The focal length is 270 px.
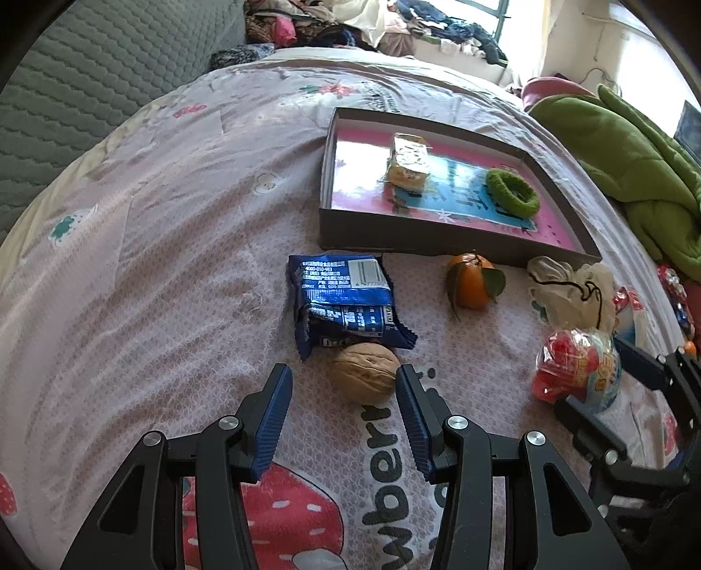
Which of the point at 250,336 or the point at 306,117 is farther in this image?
the point at 306,117

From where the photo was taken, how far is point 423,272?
187mm

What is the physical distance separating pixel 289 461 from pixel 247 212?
176 mm

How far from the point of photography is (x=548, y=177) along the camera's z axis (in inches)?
10.56

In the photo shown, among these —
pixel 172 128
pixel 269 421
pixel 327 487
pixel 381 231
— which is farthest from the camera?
pixel 172 128

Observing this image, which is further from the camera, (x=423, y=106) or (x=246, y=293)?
(x=423, y=106)

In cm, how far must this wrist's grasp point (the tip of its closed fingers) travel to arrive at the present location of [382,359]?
1.9

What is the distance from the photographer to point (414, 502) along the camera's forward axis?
10.1 cm

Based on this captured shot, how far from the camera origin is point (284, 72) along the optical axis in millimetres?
472

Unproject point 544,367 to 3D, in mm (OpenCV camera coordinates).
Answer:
(113, 38, 120)

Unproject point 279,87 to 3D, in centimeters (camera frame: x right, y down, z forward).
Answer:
(-12.9, -41.0, 39.2)

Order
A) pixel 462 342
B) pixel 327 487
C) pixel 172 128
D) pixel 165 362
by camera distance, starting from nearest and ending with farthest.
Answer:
pixel 327 487
pixel 165 362
pixel 462 342
pixel 172 128

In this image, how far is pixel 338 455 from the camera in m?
0.116

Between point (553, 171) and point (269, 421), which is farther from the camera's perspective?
point (553, 171)

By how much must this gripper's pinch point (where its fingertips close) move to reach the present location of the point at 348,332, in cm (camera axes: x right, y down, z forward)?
(0.1, -1.9, 0.6)

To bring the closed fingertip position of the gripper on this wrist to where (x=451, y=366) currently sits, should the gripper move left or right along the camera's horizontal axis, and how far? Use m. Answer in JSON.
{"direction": "right", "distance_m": 0.062}

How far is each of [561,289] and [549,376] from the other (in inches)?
2.82

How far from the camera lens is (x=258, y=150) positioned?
254mm

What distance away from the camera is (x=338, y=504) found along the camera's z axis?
100 millimetres

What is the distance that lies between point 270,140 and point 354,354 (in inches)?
10.72

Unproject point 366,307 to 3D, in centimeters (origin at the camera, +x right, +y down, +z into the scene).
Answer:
(1.1, 0.3, 14.4)

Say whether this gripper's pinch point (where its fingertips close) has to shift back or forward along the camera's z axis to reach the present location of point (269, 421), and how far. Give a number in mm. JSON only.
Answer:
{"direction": "back", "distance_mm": 49}

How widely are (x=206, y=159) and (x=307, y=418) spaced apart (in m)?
0.277

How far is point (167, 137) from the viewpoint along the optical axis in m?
0.271

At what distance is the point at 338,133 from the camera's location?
0.289m

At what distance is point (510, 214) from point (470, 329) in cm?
17.3

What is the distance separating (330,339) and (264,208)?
125mm
